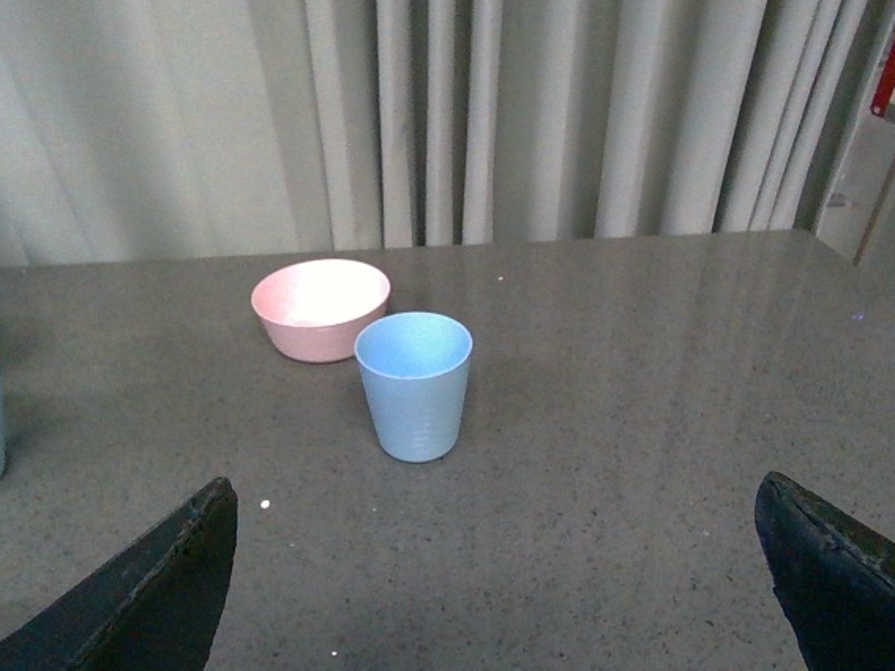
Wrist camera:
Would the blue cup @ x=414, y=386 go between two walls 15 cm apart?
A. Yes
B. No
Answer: A
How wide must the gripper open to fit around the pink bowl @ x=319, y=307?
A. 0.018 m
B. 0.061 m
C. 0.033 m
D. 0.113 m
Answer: D
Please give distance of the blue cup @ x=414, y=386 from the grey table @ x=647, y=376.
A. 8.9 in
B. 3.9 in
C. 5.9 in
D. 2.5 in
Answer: A
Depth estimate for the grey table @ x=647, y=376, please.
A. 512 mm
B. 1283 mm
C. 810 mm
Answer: A
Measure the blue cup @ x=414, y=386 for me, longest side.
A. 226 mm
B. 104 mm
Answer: B
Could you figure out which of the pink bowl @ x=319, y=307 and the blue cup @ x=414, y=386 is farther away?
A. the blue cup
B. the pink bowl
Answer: B
